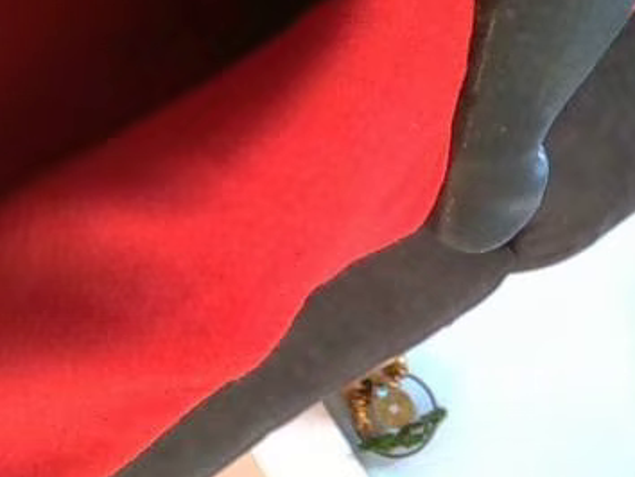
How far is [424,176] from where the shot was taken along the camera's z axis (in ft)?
0.21

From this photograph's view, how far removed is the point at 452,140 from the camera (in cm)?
6.4

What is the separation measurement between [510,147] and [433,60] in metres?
0.01

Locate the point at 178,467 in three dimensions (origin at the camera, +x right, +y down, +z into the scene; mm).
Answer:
(-127, 210, 652)

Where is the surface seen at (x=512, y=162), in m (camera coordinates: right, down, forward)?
(0.019, -0.008, 0.069)

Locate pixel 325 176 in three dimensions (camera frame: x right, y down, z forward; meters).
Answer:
(0.001, -0.005, 0.056)

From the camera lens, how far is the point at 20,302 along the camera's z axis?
5.7 cm

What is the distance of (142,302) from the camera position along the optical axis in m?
0.06

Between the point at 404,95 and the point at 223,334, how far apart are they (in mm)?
25

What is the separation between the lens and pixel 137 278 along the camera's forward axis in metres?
0.06

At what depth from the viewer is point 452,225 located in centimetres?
8.5

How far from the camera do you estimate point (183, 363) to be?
59 mm

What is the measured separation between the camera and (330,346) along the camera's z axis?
653mm

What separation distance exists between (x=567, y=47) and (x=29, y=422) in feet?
0.17

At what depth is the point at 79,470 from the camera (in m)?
0.07

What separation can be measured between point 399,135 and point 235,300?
0.02 meters

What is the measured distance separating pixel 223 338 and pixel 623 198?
673 mm

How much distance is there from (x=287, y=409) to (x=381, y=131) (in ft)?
2.09
